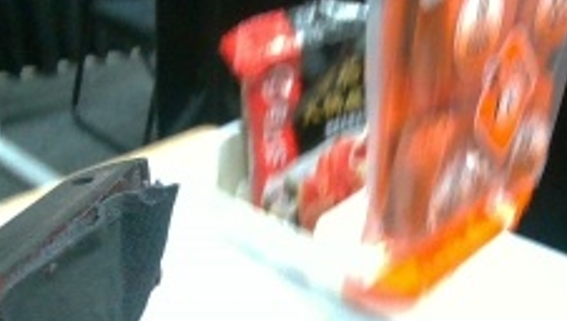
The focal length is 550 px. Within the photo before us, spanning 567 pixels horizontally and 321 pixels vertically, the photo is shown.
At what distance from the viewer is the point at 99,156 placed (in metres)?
1.929

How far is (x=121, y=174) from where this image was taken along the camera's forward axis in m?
0.079

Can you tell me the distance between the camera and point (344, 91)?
45.6 cm

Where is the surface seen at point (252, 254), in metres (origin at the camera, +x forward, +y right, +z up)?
(0.489, -0.026, -0.083)

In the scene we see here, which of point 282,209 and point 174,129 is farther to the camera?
point 174,129

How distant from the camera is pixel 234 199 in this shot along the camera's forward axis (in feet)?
1.598

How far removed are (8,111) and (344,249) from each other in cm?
204.5

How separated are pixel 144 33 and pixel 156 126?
0.916 feet

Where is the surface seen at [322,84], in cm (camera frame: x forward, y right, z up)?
(43.9, 3.2, 6.1)

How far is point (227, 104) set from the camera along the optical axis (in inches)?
66.07

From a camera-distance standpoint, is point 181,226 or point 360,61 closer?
point 360,61

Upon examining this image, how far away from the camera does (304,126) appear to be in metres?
0.451

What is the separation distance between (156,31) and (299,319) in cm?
131.9

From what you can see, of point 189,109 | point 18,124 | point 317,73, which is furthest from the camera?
point 18,124

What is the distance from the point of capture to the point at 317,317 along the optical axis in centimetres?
42.8

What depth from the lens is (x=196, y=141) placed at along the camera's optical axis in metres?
0.677

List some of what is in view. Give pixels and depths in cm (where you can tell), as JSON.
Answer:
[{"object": "tray", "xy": [272, 242], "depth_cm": 46.2}, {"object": "bag", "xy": [472, 53]}]

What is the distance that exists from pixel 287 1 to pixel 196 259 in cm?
109.7
